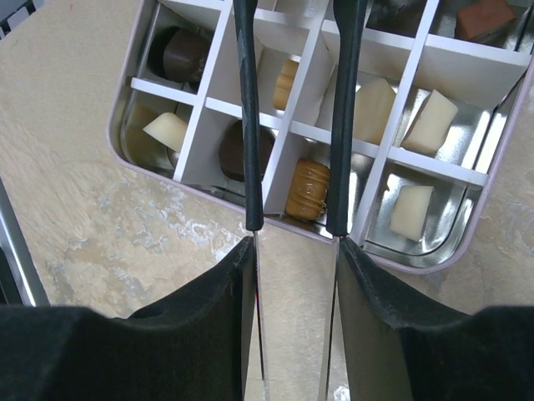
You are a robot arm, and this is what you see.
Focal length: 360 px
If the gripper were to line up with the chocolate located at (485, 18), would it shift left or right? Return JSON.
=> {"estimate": "right"}
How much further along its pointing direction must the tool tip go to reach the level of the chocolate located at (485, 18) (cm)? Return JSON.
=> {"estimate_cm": 8.1}
